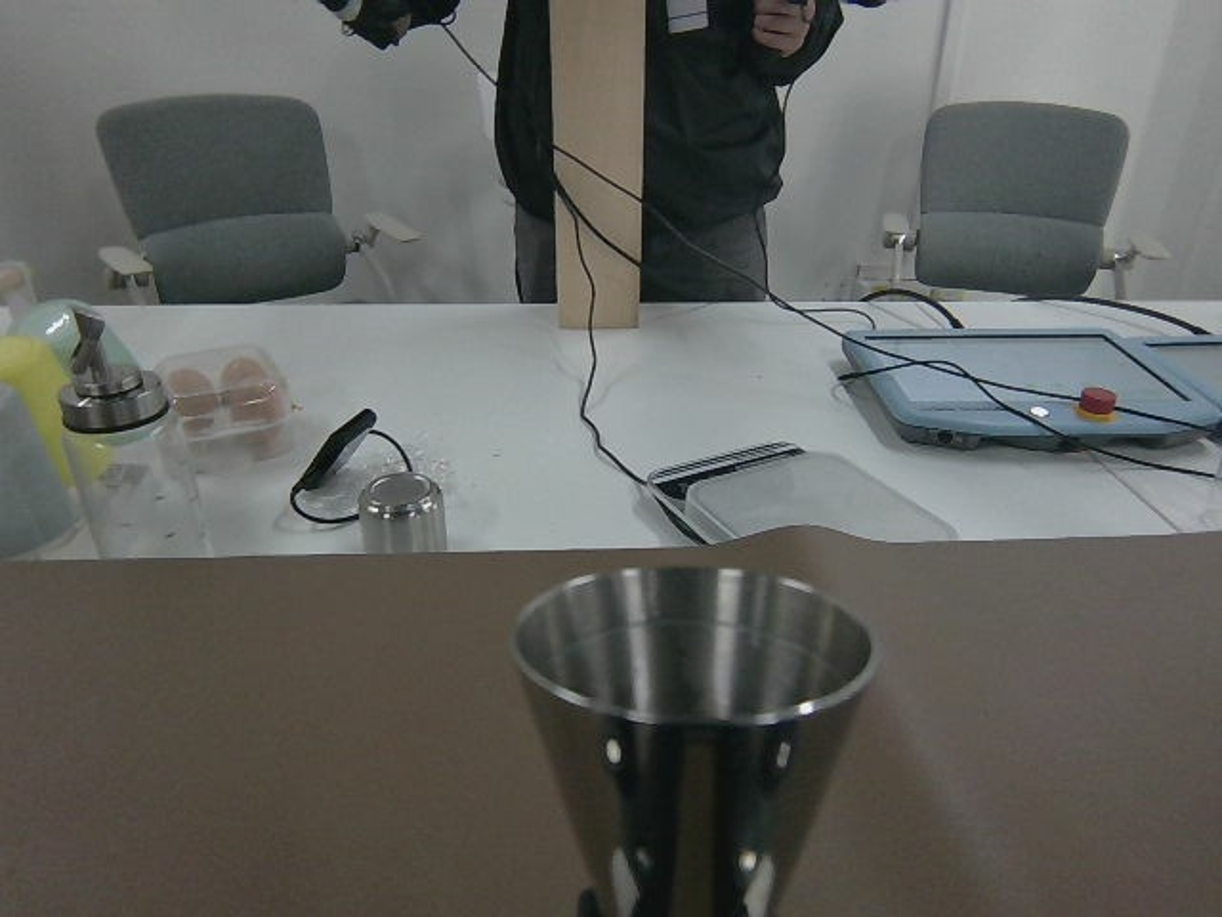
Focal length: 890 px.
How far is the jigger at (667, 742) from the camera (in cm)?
17.4
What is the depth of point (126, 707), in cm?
35.4
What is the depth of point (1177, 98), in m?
2.309
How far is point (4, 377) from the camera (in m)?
0.505
